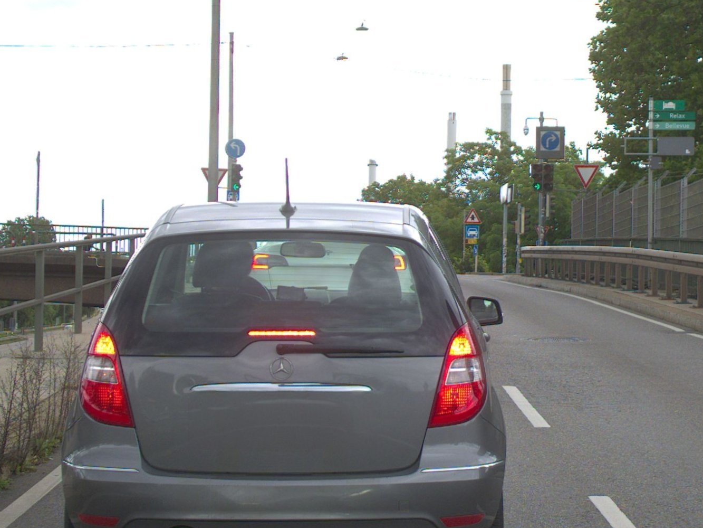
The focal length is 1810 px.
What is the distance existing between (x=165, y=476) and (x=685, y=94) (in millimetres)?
36232

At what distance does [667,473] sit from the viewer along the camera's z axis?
11.0 m

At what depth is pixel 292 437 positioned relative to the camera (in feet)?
22.4

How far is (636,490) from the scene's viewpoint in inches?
401

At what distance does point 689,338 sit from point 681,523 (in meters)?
13.5

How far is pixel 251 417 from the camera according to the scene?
6878 millimetres

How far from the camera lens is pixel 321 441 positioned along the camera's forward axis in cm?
680

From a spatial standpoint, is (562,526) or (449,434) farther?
(562,526)

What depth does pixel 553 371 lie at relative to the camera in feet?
58.4

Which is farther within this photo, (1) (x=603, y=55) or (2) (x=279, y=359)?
(1) (x=603, y=55)

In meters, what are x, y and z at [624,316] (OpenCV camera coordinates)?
(4.17, 0.79, 27.56)

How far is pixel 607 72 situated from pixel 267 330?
128ft

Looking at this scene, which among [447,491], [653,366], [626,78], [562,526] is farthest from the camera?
[626,78]

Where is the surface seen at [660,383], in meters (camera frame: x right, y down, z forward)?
(2.83, 1.09, 16.49)

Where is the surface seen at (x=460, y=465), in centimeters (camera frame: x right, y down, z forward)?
(41, 75, 677)

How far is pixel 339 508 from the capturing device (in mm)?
6689

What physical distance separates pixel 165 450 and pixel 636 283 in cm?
2911

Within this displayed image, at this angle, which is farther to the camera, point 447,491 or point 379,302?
point 379,302

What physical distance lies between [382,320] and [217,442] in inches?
38.2

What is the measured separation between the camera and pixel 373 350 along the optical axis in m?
6.78

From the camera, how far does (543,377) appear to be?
1717 centimetres

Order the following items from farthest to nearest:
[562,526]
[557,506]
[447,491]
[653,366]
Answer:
1. [653,366]
2. [557,506]
3. [562,526]
4. [447,491]

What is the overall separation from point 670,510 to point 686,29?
95.7 feet
